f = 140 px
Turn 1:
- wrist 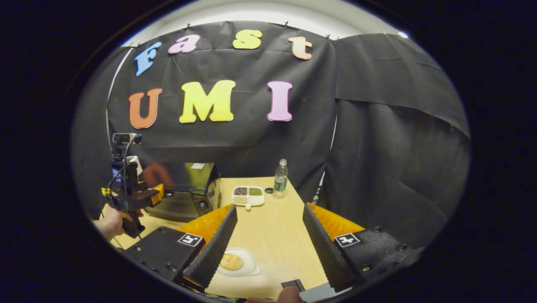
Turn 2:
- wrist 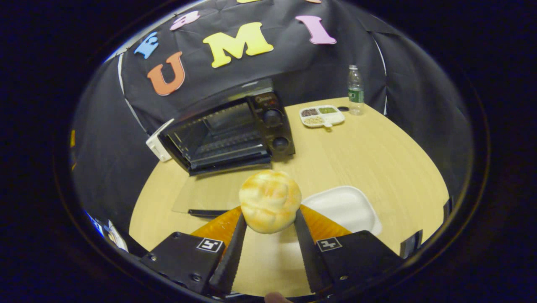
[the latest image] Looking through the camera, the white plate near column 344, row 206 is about 8.3 inches away.
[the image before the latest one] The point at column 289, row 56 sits 29.2 inches from the camera.
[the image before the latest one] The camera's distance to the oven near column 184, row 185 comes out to 14.8 inches.
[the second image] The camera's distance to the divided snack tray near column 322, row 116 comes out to 17.5 inches.
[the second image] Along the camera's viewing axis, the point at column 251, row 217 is 4.4 inches out.
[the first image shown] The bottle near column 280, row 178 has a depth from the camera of 23.3 inches.
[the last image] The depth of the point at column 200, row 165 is 14.7 inches.
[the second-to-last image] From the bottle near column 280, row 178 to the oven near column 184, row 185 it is 15.7 inches.
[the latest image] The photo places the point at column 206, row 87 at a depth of 24.9 inches.
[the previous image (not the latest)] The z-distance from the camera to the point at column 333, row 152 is 38.1 inches.
